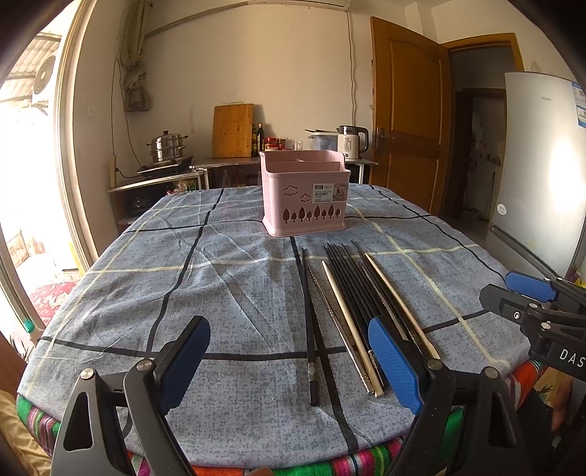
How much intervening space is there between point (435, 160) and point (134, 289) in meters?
2.04

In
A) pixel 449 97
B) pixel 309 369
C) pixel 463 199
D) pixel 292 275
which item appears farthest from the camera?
pixel 463 199

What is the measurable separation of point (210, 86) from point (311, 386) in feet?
6.38

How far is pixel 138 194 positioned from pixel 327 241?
154.4 centimetres

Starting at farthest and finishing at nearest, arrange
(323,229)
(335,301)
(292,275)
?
1. (323,229)
2. (292,275)
3. (335,301)

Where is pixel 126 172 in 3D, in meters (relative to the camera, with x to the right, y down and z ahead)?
(-1.252, -0.643, 1.298)

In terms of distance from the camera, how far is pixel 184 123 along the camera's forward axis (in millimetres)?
1422

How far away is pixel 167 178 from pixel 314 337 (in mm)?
1362

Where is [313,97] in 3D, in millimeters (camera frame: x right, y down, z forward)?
(186, -1262, 1456)

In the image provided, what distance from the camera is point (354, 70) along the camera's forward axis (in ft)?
4.40

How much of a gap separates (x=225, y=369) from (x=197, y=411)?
45 millimetres

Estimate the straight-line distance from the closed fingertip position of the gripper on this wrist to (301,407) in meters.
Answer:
0.08

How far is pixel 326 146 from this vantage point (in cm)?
147.3

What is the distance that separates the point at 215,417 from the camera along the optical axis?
12.6 centimetres

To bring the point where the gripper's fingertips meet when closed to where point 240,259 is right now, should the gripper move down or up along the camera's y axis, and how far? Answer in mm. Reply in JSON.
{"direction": "up", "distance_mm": 31}

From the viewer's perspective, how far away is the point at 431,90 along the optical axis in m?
1.14

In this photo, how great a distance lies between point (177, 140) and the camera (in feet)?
4.13

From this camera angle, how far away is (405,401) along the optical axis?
61 mm

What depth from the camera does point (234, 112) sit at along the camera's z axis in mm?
1416

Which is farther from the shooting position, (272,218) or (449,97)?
(449,97)

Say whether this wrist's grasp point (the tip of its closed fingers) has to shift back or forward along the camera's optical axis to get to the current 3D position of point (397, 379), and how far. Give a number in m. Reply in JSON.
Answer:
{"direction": "back", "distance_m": 0.059}

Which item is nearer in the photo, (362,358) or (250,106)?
(362,358)

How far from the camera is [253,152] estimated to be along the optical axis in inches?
62.19

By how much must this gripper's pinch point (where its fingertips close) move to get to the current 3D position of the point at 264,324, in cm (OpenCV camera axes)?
(-2.4, 3.2, 8.0)

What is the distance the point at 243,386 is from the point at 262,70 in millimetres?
1939

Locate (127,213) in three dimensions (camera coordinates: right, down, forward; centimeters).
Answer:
(-120.9, -32.0, 133.1)

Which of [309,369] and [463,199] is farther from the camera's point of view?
[463,199]
